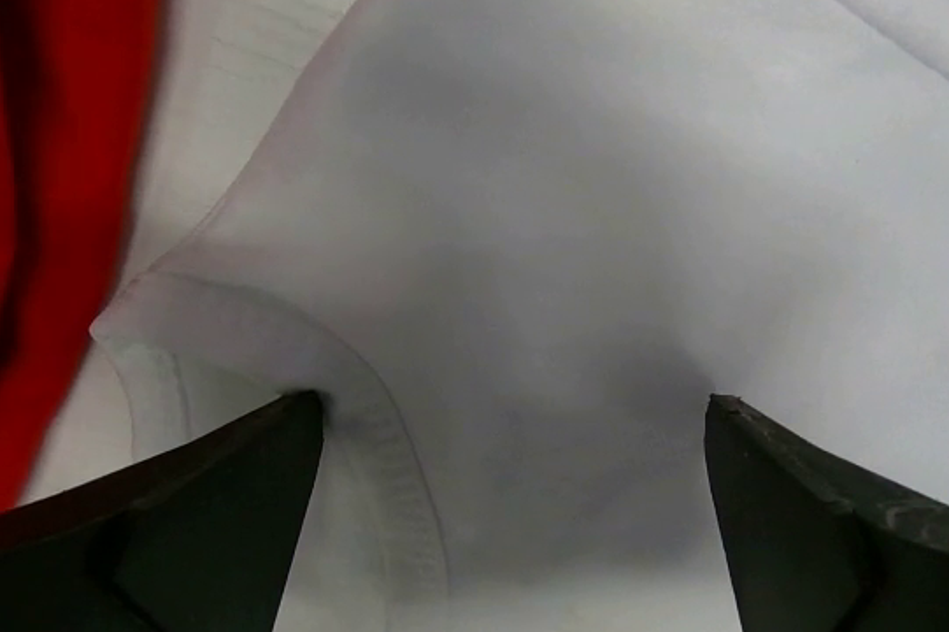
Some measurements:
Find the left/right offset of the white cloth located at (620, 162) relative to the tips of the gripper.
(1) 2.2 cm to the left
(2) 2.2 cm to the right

2

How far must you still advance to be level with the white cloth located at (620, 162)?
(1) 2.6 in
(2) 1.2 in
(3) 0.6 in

2

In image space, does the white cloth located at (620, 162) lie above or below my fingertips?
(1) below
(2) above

2

